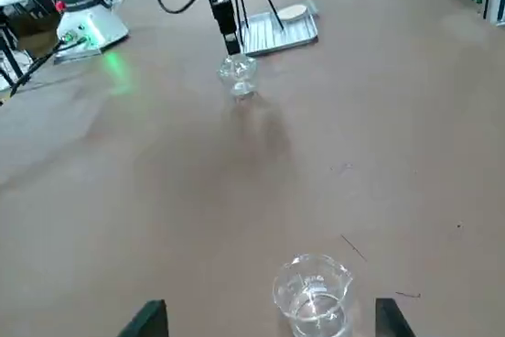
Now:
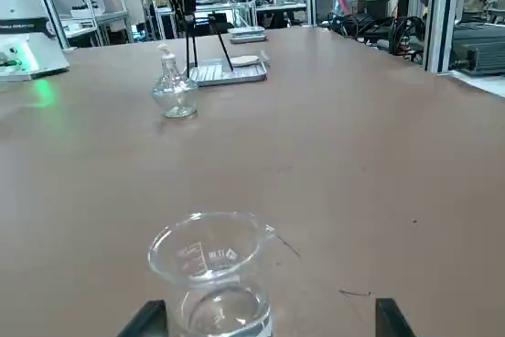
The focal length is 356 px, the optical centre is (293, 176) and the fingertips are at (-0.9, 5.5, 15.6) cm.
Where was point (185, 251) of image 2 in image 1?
[290, 281]
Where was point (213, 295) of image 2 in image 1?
[310, 300]
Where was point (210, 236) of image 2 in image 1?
[305, 267]
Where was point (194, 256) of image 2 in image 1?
[296, 282]
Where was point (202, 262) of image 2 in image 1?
[301, 284]
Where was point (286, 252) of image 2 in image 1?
[356, 256]
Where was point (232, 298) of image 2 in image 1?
[323, 302]
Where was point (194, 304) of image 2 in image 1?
[298, 305]
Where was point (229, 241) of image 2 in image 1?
[318, 270]
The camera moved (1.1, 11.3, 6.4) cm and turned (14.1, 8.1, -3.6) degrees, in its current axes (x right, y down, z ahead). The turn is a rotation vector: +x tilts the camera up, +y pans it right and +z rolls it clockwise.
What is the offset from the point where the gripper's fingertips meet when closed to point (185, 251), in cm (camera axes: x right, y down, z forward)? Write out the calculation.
Match in image 1: (290, 281)
Lens distortion: small
Without the rotation = (290, 281) rotated by (-14.1, -8.1, 3.6) degrees = (225, 386)
Disparity in y = 386 - 251 = 135 px
Pixels from centre = 386 - 176 = 210 px
Depth = (focal length × move down - pixels from centre × move ahead) / disparity = (356 × 11.3 - 210 × 6.4) / 135 = (4022.8 - 1344) / 135 = 2678.8 / 135 = 19.8 cm
Right of the camera = (x - centre x) × depth / focal length = (185 - 293) × 19.8 / 356 = -6.0 cm
Down from the camera = (y - centre y) × depth / focal length = (251 - 176) × 19.8 / 356 = 4.2 cm
From the fingertips = (right, down, depth) - fingertips = (-6.0, 4.2, 19.8) - (-0.9, 5.5, 15.6) = (-5.1, -1.3, 4.2) cm
Between the fingers? no
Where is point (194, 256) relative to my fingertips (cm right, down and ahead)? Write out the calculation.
Match in image 1: (296, 282)
Lens distortion: small
Without the rotation = (296, 282) rotated by (-14.1, -8.1, 3.6) degrees = (232, 387)
Disparity in y = 387 - 256 = 131 px
Pixels from centre = 387 - 176 = 211 px
Depth = (focal length × move down - pixels from centre × move ahead) / disparity = (356 × 11.3 - 211 × 6.4) / 131 = (4022.8 - 1350.4) / 131 = 2672.4 / 131 = 20.4 cm
Right of the camera = (x - centre x) × depth / focal length = (194 - 293) × 20.4 / 356 = -5.7 cm
Down from the camera = (y - centre y) × depth / focal length = (256 - 176) × 20.4 / 356 = 4.6 cm
From the fingertips = (right, down, depth) - fingertips = (-5.7, 4.6, 20.4) - (-0.9, 5.5, 15.6) = (-4.8, -0.9, 4.8) cm
Between the fingers? no
